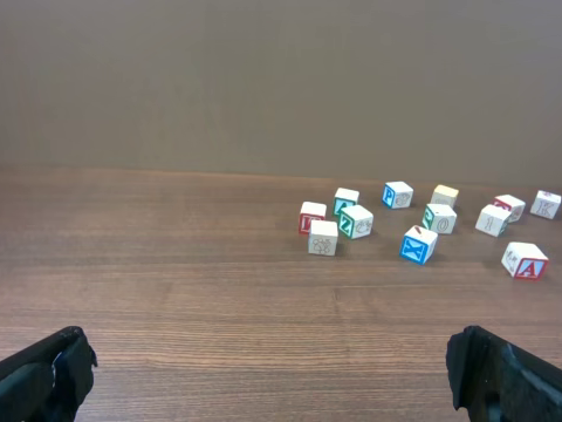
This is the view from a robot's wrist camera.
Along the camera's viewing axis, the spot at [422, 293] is 392 mm out.
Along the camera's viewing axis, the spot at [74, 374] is 88 mm out.
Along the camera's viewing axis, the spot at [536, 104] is 593 mm out.
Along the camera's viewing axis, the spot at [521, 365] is 74 mm out.
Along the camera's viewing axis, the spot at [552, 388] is 66 mm out.
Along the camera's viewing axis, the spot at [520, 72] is 566 mm out.
